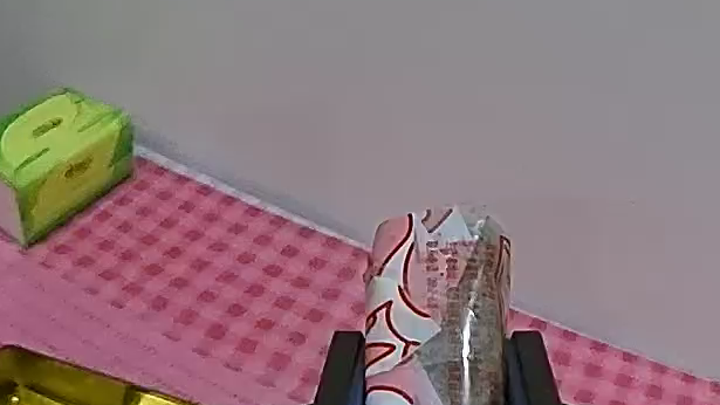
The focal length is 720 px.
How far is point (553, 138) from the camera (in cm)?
49.8
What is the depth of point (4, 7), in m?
0.66
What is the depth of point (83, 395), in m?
0.39
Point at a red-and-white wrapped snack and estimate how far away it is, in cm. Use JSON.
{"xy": [436, 347], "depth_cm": 10.7}
